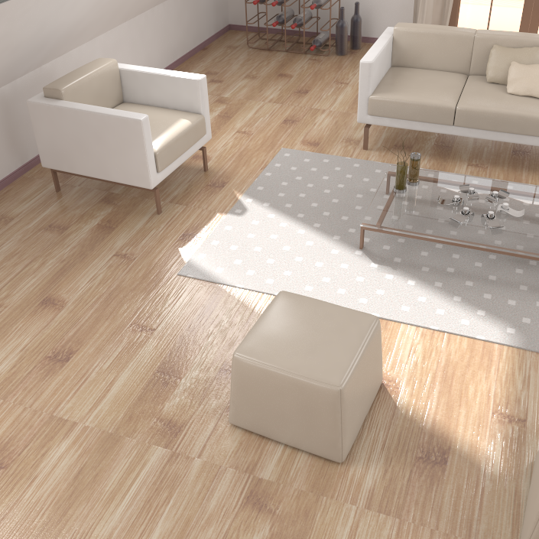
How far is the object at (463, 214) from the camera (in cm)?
364.4
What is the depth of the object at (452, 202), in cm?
377.5
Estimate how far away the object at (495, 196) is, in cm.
381.2
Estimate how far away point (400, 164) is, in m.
3.753
